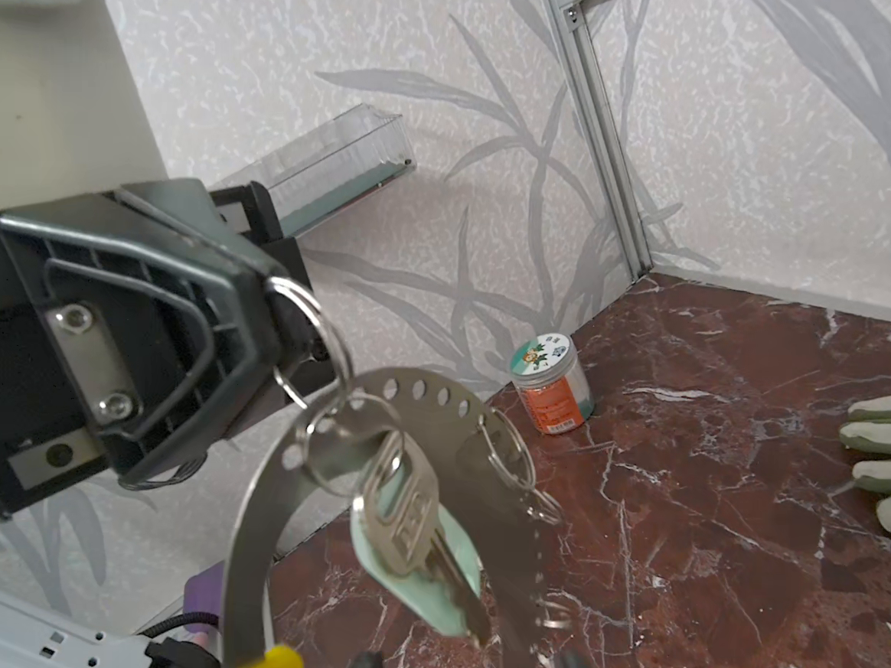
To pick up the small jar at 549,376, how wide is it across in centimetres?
Measured across, the small jar at 549,376 comes to 7.7 cm.
